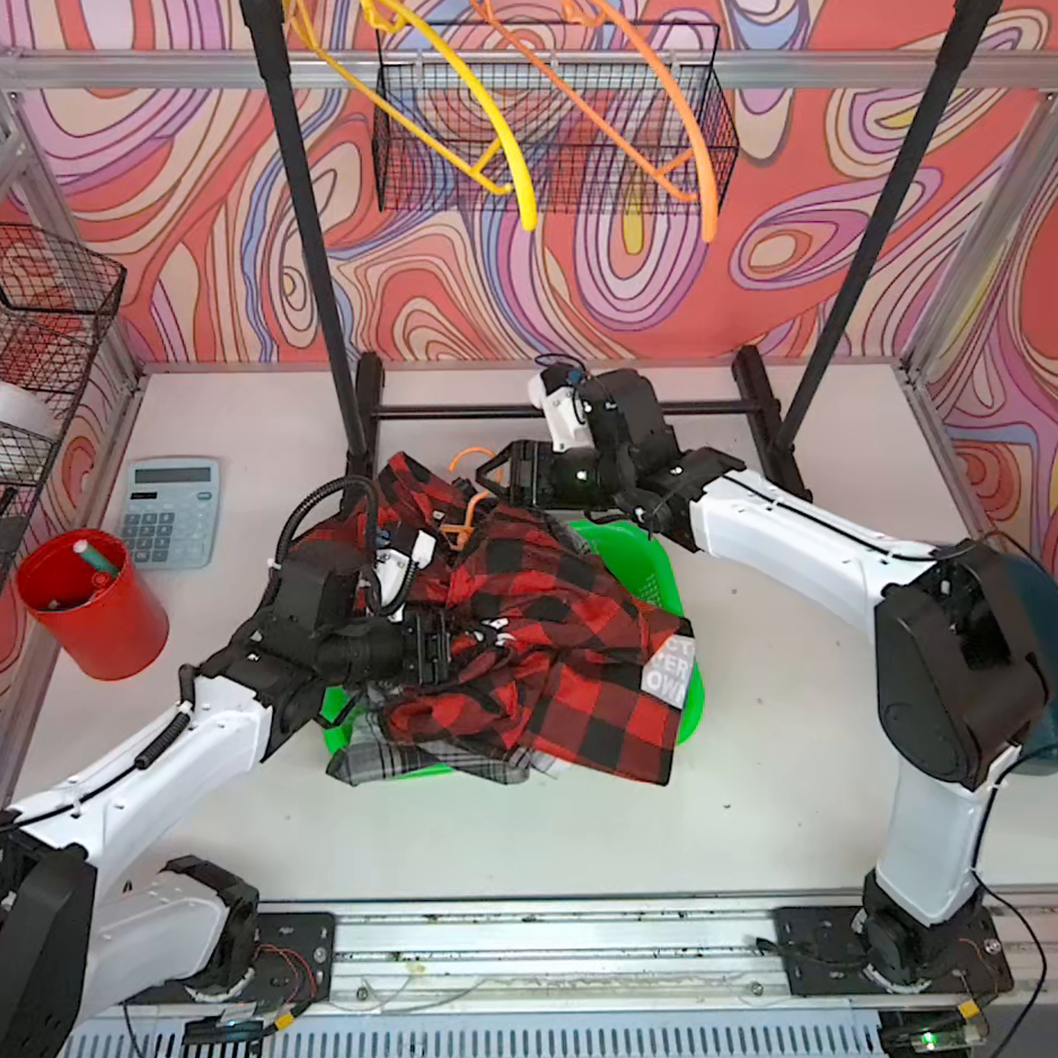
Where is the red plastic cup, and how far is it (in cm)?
(80, 583), 84.6 cm
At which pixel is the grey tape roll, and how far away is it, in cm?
(3, 429), 71.4 cm
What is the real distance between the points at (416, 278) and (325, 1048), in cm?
87.4
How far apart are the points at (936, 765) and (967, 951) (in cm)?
37.4
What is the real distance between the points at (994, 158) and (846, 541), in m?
0.729
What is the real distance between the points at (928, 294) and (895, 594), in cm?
83.1
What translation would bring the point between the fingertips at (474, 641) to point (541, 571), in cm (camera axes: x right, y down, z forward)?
6.8, -6.9, 0.5
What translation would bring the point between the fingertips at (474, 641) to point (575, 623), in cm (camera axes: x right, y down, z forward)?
9.6, -2.7, -4.0
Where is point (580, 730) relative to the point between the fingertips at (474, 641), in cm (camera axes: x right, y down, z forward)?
9.7, 6.3, -7.3
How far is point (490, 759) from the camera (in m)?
0.736
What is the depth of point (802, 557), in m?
0.576
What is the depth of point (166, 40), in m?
0.906
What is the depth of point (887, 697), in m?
0.529
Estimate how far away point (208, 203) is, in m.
1.061
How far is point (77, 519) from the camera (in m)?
1.109
